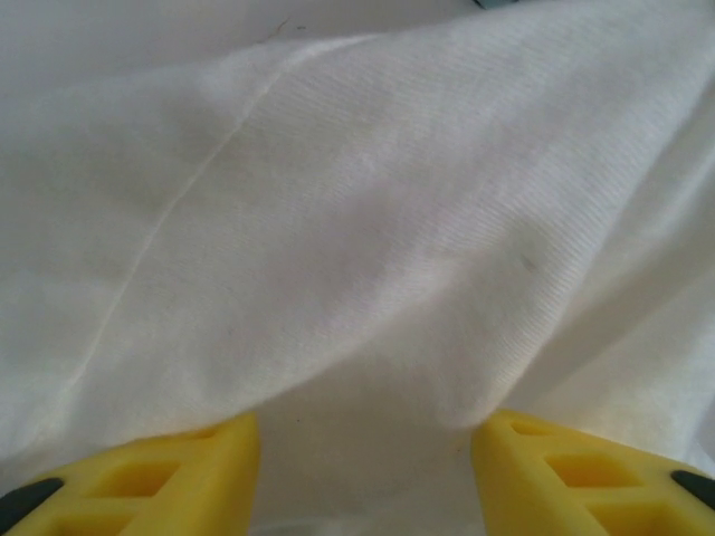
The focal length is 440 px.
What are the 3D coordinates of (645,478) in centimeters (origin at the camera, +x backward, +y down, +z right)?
(-6.3, 3.1, 4.2)

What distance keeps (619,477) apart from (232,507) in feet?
0.21

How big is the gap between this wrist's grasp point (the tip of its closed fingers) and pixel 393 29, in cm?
32.6

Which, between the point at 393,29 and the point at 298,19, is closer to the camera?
the point at 298,19

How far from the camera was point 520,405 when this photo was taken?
9.3 cm

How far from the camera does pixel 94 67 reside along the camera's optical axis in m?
0.23

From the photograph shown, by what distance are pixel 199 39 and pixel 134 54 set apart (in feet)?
0.13

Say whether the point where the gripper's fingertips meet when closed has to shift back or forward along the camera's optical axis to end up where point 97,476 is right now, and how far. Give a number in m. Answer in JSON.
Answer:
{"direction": "back", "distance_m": 0.028}

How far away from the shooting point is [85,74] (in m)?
0.22

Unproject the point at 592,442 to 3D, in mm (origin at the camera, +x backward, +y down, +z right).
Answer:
(-73, 30, 40)

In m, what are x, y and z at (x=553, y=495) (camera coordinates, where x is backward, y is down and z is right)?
(-0.059, 0.031, 0.027)

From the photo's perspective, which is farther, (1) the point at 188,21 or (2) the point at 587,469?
(1) the point at 188,21

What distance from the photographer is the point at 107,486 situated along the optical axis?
0.07 metres

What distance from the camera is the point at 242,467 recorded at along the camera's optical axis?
0.08m

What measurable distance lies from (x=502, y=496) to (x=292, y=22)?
311 mm

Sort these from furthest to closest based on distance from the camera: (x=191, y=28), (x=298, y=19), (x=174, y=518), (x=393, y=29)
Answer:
(x=393, y=29) > (x=298, y=19) > (x=191, y=28) > (x=174, y=518)

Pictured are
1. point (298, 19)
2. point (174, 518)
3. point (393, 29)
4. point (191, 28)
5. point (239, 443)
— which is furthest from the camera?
point (393, 29)

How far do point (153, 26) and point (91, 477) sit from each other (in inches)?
10.45

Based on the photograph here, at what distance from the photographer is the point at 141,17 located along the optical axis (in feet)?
0.83

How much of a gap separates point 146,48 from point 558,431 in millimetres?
272

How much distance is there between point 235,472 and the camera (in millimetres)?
79

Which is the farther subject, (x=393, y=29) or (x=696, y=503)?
(x=393, y=29)

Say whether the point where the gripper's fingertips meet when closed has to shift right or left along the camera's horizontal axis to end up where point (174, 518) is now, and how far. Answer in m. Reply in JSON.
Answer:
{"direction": "left", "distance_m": 0.025}

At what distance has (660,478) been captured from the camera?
0.06 metres

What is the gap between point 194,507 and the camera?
2.37 inches

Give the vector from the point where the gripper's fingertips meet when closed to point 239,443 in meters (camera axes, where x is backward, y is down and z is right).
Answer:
(0.014, -0.003, -0.023)

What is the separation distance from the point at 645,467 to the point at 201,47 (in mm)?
284
